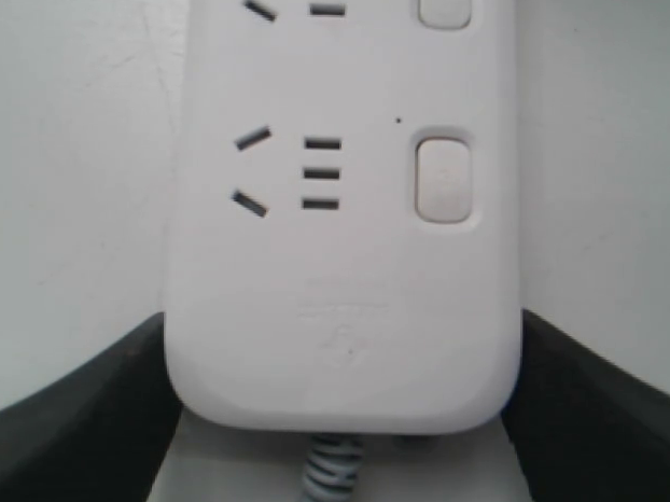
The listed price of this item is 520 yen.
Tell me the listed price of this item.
The listed price is 520 yen.

Please tell me the depth of point (261, 189) as seen from the camera. Give it in cm. Just the number.
10.5

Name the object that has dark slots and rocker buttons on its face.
A power strip

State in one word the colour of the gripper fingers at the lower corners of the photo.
Black

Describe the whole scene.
A white power strip with dark socket slots and white switches lies on a pale surface, running out of the top of the view. A ribbed grey cord fitting sticks out from its near end, and two dark gripper fingers sit on either side of that end.

What depth would a depth sensor at the camera report for the power strip at (339, 275)? Give it in cm. Just the number.
10.2

